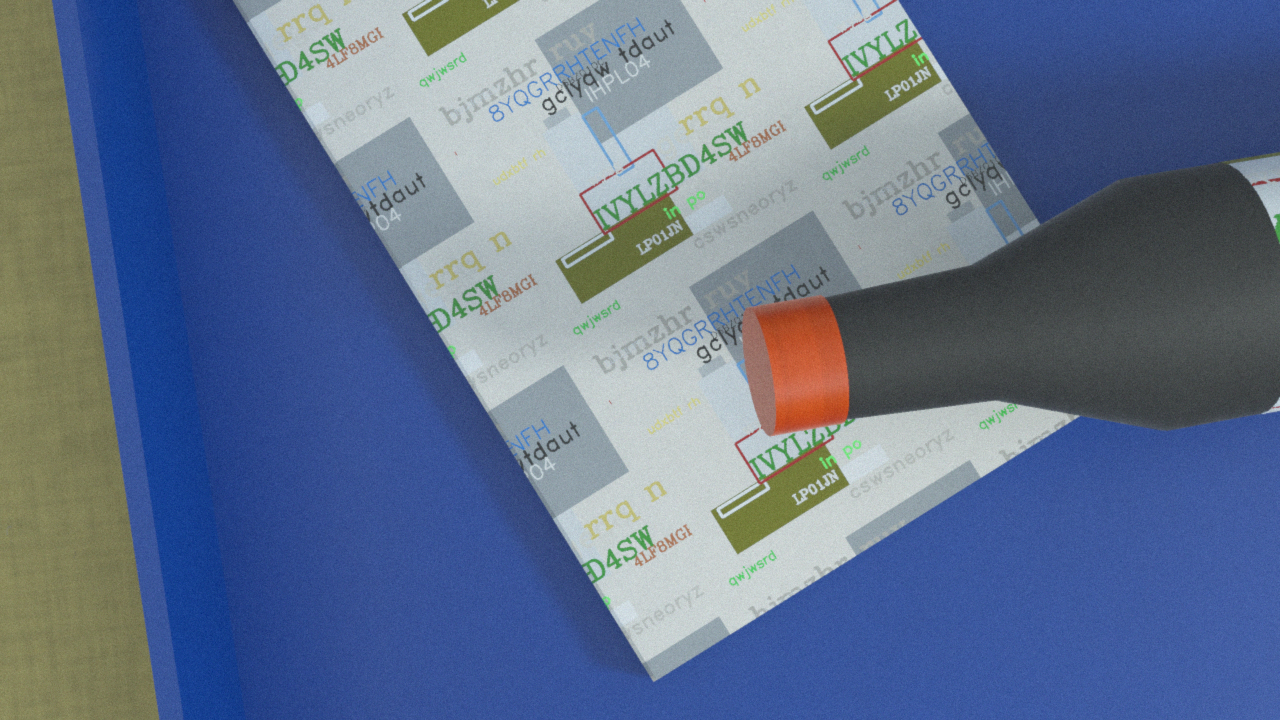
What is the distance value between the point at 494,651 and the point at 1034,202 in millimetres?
179

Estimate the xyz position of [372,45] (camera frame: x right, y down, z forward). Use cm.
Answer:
(-6.7, -7.9, 57.7)

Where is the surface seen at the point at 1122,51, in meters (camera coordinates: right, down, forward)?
(0.124, -0.079, 0.588)

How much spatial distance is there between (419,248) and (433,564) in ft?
0.264

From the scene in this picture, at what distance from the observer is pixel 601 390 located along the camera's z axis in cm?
57.2

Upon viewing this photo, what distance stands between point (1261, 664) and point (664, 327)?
0.570 ft

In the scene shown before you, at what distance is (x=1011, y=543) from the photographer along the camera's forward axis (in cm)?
58.1

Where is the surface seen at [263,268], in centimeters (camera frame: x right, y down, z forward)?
(-9.6, -2.3, 58.6)

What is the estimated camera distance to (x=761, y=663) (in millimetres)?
580

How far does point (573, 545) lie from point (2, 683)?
0.151 m

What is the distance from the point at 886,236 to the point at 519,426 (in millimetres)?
103

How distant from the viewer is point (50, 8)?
0.593 metres

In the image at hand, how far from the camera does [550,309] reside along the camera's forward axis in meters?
0.573

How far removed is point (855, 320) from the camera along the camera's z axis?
514mm

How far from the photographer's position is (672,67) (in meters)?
0.576

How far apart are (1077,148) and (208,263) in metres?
0.225

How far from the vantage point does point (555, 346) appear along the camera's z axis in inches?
22.53

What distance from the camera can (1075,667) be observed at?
580mm
